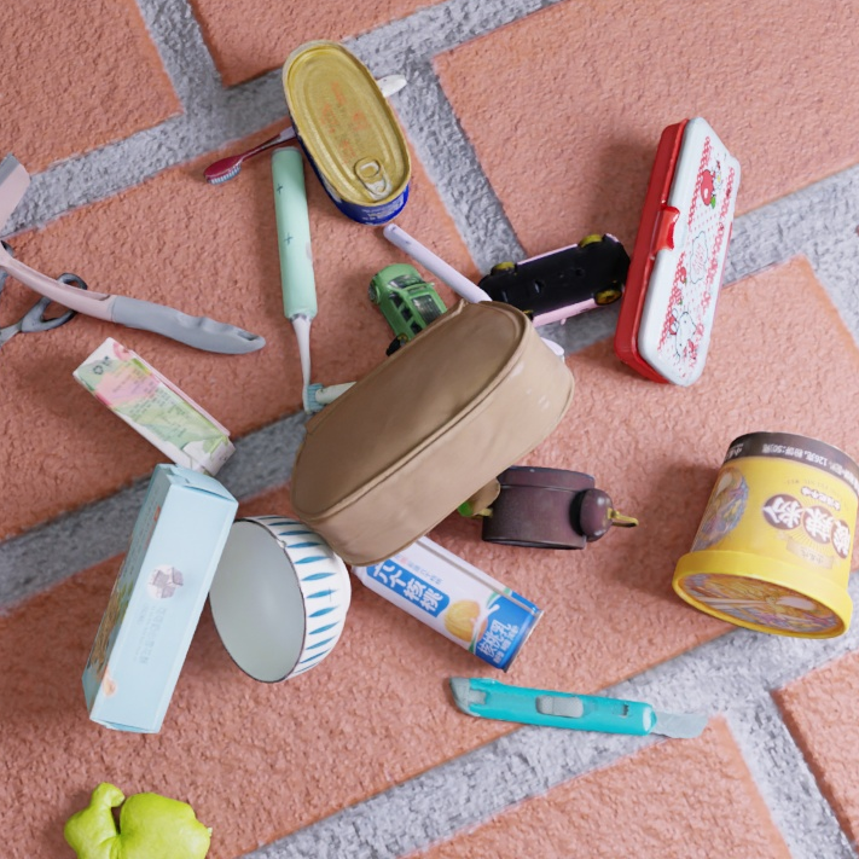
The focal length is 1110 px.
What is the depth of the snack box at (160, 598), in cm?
77.3
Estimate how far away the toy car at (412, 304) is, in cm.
85.3
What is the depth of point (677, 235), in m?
0.822
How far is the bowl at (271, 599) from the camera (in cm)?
78.8
